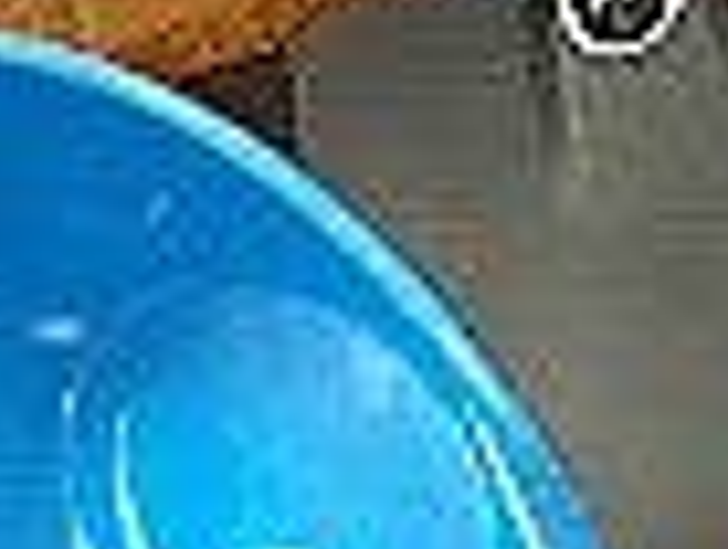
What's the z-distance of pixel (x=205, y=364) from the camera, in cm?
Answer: 17.3 cm
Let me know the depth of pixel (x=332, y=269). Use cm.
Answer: 14.7 cm
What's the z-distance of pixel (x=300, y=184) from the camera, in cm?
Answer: 11.9 cm
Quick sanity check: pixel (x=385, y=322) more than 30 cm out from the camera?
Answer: no
